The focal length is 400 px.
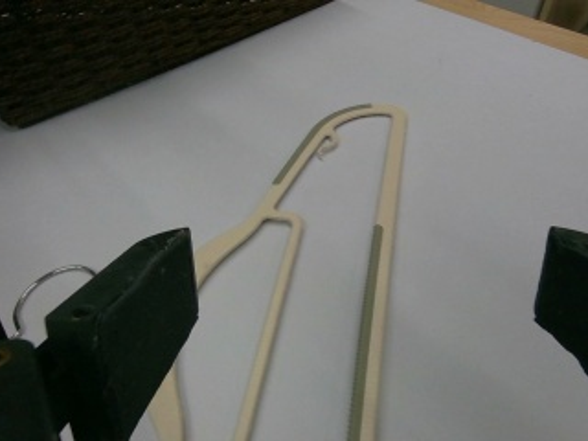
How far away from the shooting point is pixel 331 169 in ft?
0.952

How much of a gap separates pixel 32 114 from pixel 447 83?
1.173ft

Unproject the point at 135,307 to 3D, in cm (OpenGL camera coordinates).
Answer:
(-2.8, -1.5, -7.3)

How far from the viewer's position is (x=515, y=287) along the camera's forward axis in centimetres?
21.4

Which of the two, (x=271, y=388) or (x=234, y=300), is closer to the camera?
(x=271, y=388)

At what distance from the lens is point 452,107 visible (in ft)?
1.068

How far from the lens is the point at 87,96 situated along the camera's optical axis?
0.366m

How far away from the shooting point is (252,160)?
0.305 metres

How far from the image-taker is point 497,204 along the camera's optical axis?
25.4cm

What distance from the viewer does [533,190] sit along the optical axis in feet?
0.849

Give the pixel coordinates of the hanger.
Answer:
(386, 188)

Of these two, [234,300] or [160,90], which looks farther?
[160,90]

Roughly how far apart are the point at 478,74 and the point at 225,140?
238 mm

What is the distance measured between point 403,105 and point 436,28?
5.96 inches

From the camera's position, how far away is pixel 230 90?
0.370 metres

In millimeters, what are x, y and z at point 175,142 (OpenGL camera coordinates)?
(-94, 62, -328)

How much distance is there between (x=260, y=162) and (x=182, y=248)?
217 mm

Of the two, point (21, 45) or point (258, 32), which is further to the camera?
point (258, 32)
